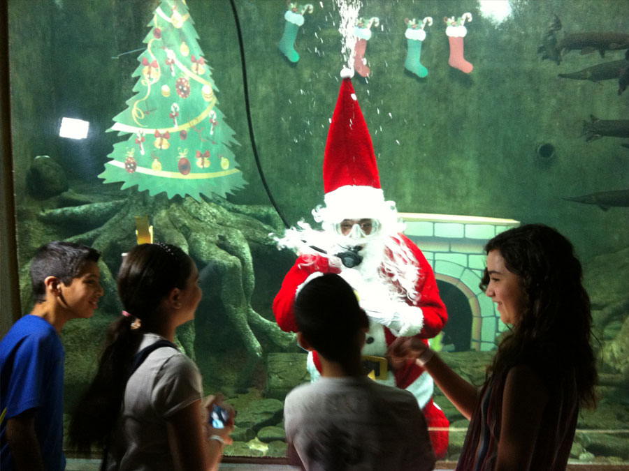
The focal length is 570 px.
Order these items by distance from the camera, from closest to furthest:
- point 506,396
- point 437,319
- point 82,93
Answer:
point 506,396
point 437,319
point 82,93

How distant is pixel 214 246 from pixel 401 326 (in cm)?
117

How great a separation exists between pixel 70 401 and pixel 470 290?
223 centimetres

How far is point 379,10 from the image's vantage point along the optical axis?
300 cm

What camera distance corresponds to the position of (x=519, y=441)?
1.12m

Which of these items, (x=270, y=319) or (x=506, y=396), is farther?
(x=270, y=319)

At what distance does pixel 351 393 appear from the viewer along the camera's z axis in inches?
44.1

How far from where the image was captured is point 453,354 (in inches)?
121

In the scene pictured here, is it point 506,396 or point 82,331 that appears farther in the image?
point 82,331

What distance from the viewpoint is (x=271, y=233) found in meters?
3.10

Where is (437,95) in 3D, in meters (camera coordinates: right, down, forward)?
(0.67, -0.76, 3.10)

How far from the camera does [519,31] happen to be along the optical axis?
3.07 metres

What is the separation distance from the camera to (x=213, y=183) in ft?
10.2

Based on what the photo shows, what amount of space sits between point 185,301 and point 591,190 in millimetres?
2544

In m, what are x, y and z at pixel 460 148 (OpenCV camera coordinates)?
(0.81, -0.48, 3.16)

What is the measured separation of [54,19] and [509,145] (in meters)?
2.49

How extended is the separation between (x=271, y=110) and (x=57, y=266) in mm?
1656

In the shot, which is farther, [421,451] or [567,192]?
[567,192]

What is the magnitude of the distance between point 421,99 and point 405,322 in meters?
1.31

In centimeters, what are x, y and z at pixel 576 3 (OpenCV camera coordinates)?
(139, -123, 302)

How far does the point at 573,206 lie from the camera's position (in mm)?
3145

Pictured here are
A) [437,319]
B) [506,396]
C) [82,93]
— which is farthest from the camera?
[82,93]

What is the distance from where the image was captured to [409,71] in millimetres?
3092
